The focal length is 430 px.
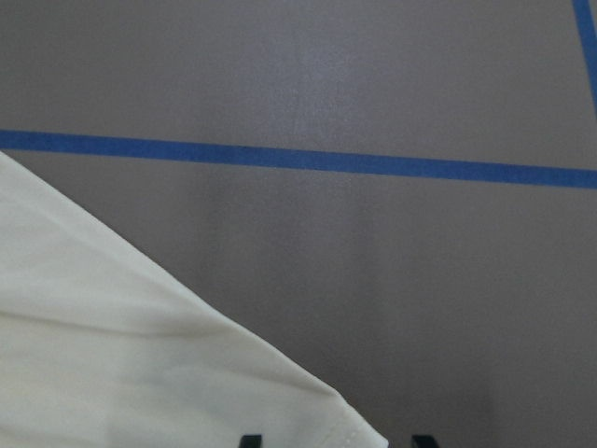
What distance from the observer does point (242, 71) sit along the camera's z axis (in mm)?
224

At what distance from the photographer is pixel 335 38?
234 millimetres

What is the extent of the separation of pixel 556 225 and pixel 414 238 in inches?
2.67

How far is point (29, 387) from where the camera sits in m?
0.166

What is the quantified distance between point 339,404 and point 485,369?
6.4 centimetres

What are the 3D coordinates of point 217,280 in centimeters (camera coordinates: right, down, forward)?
(-3.5, 2.5, 18.6)

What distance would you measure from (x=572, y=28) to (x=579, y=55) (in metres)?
0.019

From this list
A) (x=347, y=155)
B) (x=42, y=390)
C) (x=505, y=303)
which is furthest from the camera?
(x=347, y=155)

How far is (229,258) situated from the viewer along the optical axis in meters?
0.189

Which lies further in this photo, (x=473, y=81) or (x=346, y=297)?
(x=473, y=81)

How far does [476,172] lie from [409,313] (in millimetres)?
78

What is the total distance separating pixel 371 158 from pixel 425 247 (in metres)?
0.050

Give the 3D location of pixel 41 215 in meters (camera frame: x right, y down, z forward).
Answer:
(-0.114, -0.003, 0.190)

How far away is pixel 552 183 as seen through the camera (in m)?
0.208

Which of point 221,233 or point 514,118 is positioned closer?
point 221,233

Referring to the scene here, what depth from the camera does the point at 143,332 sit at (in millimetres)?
175

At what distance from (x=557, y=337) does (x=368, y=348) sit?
81 mm

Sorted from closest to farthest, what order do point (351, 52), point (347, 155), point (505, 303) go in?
point (505, 303) < point (347, 155) < point (351, 52)

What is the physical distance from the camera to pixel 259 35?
9.16 inches

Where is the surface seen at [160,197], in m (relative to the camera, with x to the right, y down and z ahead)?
(-0.064, -0.012, 0.198)

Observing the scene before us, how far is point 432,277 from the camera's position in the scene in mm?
190

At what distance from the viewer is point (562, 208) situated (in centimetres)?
20.4
